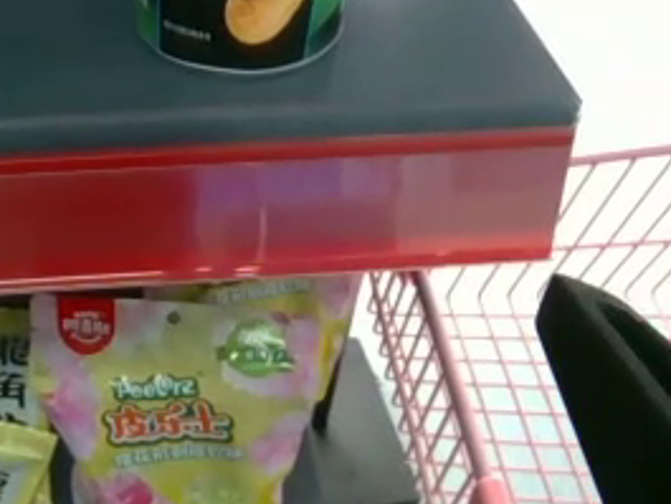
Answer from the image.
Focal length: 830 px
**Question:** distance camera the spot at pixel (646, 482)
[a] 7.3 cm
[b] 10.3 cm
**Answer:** b

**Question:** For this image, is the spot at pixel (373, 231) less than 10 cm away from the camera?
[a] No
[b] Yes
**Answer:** a

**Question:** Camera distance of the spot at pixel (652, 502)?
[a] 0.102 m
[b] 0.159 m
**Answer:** a

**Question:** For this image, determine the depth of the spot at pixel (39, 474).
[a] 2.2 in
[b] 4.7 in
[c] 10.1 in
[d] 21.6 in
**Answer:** d

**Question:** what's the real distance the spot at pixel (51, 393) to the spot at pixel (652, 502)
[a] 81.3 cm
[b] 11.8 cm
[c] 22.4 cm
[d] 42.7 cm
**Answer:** d

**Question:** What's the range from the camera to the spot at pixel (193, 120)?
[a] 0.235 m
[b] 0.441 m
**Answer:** a

